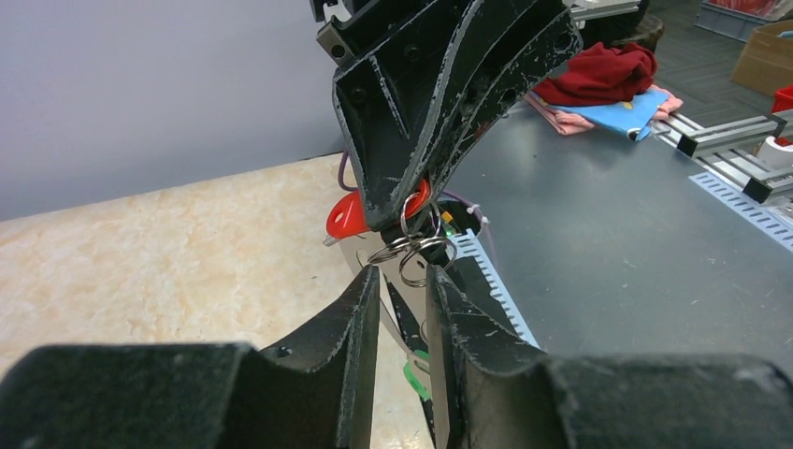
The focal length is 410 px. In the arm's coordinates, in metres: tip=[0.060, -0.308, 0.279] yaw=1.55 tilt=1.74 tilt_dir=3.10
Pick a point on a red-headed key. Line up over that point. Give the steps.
Red-headed key: pixel (345, 224)
Where the gripper would land: (403, 277)
Error right in the picture ≈ -0.021 m
Error up in the picture ≈ 0.019 m
Picture right, in the arm's axes = (cos(yaw), sin(yaw)) = (cos(1.55), sin(1.55)) = (0.021, 1.000)
Picture up, in the arm's axes = (-sin(yaw), cos(yaw)) = (-1.000, 0.021)
Move = error right * picture right + error up * picture up = -0.021 * (0.021, 1.000) + 0.019 * (-1.000, 0.021) = (-0.019, -0.021) m
New position = tip + move = (0.060, -0.308) + (-0.019, -0.021) = (0.041, -0.329) m
Distance to move = sqrt((-0.019)^2 + (-0.021)^2) = 0.028 m
Lined up already (within 0.02 m)? 0.028 >= 0.02, so no
